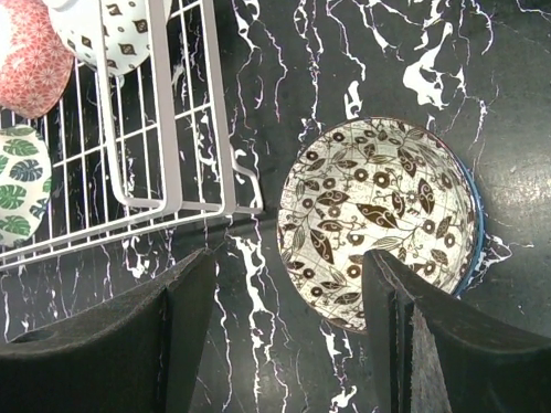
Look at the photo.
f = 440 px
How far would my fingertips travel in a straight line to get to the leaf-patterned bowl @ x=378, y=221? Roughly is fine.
14 cm.
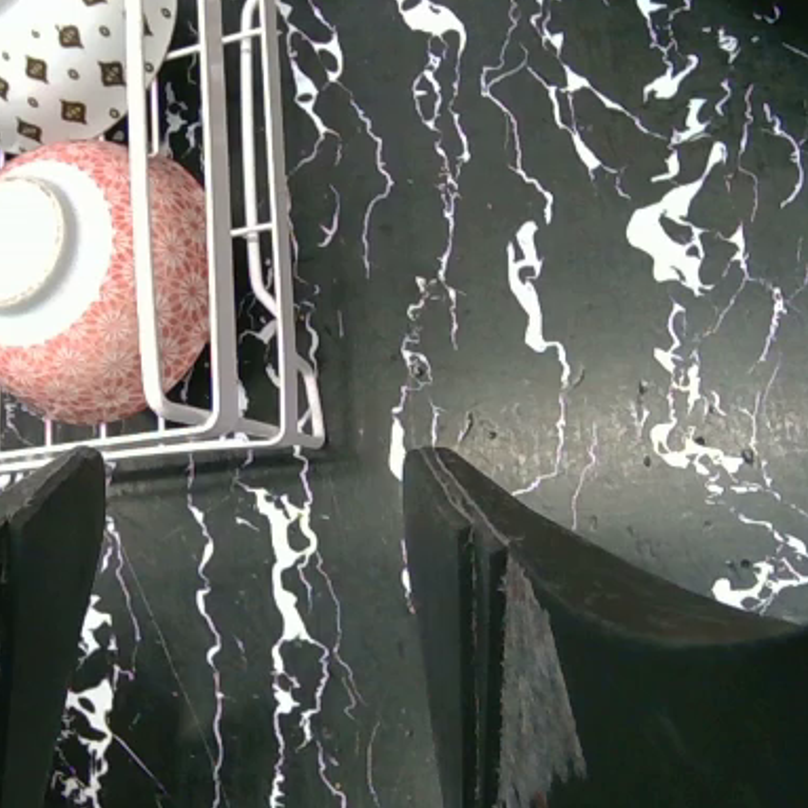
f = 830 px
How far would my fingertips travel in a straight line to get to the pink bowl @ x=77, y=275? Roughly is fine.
16 cm.
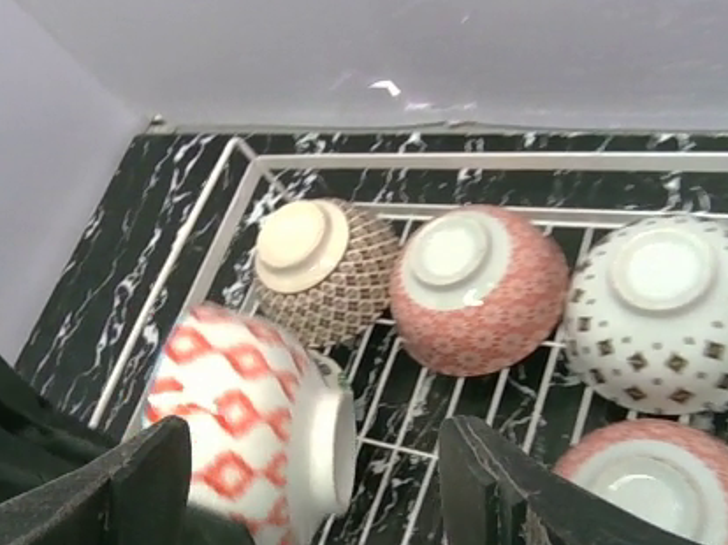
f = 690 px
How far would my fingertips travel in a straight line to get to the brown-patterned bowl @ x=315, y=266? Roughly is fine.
32 cm.
